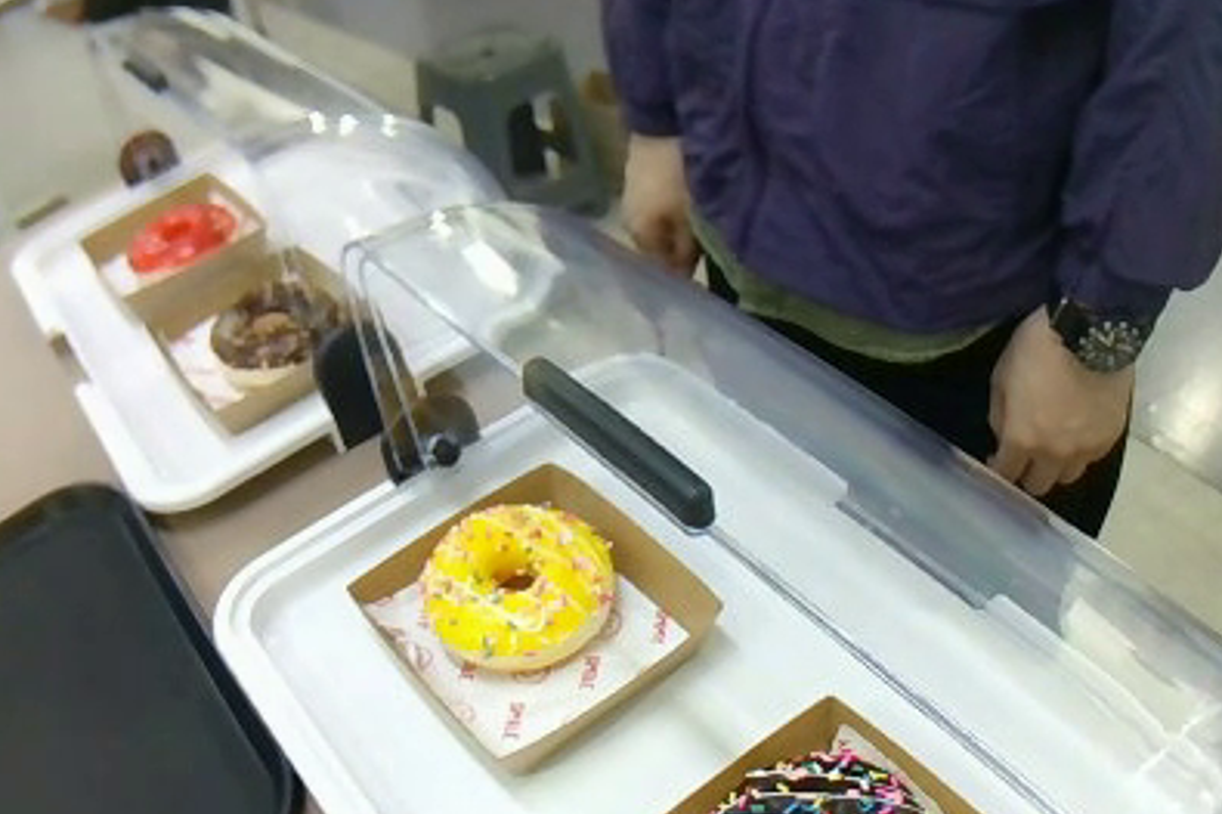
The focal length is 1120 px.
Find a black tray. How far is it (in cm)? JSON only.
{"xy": [44, 769], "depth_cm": 53.4}
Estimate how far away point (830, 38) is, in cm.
55.1
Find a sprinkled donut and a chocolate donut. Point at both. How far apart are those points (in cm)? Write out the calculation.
Sprinkled donut: pixel (521, 583), depth ≈ 54.6 cm
Chocolate donut: pixel (836, 806), depth ≈ 42.7 cm
Gap in the image plane ≈ 16.0 cm
Depth gap = 54.6 - 42.7 = 11.9 cm
Distance = sqrt(gap in the image plane^2 + depth gap^2) = sqrt(16.0^2 + 11.9^2) = 19.9 cm
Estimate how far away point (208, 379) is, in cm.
72.9
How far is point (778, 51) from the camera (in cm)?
58.4
